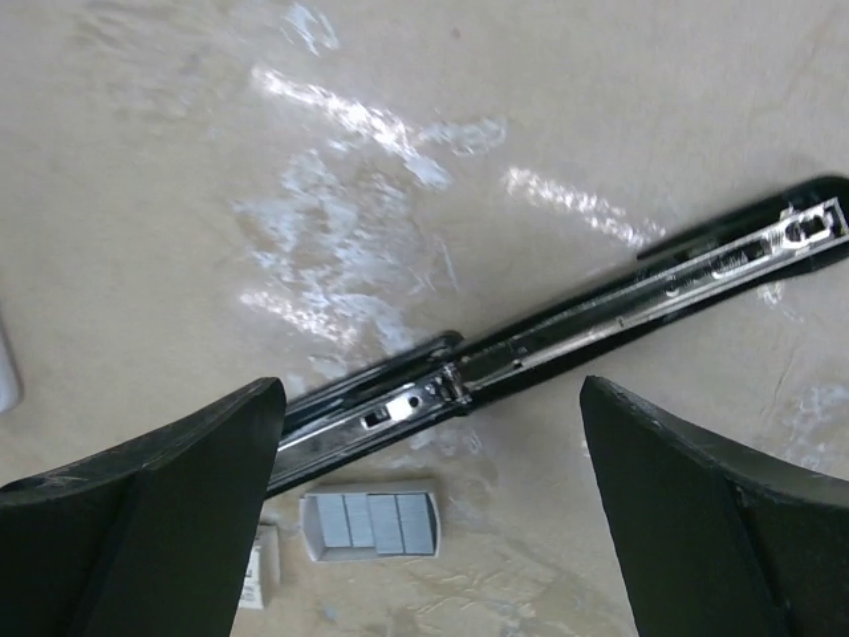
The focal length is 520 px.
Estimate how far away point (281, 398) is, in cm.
15.2
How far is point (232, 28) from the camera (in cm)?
20.5
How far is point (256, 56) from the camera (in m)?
0.20
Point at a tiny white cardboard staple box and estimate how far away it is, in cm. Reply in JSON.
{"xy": [352, 523], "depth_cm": 22.4}
